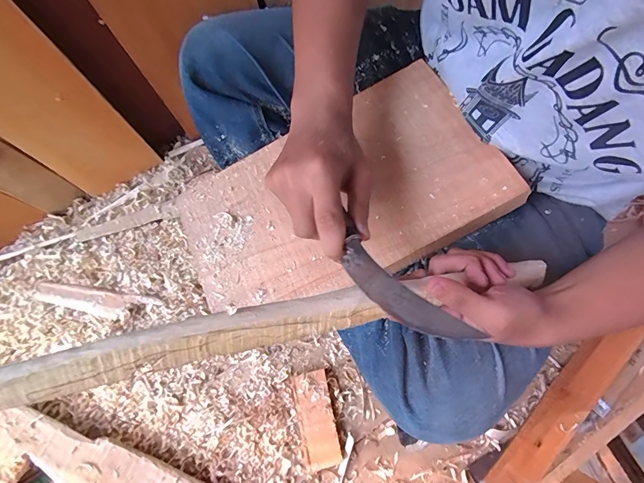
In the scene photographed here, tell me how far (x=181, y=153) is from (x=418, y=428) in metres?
0.521

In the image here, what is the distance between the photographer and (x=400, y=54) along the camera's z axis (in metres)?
0.447

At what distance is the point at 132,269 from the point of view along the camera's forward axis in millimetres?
566

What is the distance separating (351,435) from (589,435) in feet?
1.052

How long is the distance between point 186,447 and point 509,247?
473 mm

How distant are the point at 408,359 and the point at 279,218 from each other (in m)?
0.191

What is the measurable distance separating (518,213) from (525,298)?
5.35 inches

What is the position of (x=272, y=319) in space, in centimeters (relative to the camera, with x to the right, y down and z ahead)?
(-2.8, 4.5, 21.9)

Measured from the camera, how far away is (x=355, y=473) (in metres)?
0.481

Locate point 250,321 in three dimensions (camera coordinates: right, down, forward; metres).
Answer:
(-0.040, 0.046, 0.215)

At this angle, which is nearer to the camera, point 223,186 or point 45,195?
point 223,186

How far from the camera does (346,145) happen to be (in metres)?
0.291

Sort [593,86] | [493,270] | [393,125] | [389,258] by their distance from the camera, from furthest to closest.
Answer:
1. [393,125]
2. [389,258]
3. [493,270]
4. [593,86]

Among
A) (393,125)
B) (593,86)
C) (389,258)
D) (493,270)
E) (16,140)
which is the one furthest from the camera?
(16,140)

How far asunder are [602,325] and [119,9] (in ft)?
1.794

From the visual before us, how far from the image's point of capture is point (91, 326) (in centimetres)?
55.6

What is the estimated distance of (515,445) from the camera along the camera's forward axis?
0.440 m

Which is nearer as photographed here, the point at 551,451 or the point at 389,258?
the point at 389,258

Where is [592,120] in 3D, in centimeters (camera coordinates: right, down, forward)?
(18.7, -8.4, 24.0)

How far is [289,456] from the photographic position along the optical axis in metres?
0.490

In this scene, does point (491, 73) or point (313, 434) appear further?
point (313, 434)

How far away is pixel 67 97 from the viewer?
46.7 cm

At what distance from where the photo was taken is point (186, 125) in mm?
585
